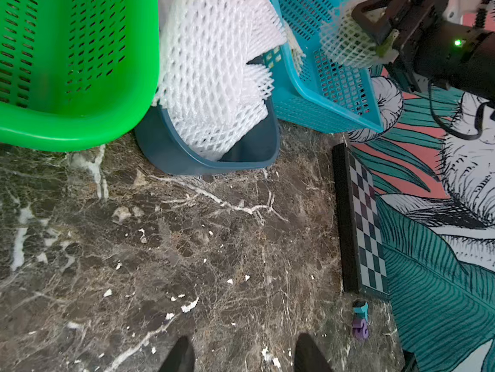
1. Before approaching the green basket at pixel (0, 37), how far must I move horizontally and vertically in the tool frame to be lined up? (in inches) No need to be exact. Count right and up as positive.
(-7, 3)
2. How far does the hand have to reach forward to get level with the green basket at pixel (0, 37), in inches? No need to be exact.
6
